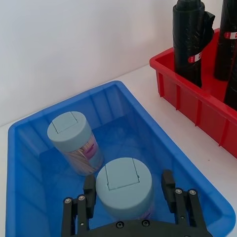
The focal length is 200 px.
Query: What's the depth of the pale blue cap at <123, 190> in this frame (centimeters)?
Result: I'd estimate 16.2 cm.
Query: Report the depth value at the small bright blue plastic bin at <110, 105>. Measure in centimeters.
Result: 31.5 cm or so.
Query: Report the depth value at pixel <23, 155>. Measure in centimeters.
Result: It's roughly 24.8 cm from the lens.
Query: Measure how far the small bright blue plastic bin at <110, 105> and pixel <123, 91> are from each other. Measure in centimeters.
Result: Somewhere around 4.6 cm.
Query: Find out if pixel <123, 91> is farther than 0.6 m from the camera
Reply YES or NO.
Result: NO
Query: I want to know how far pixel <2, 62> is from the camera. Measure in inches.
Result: Approximately 13.0 in.
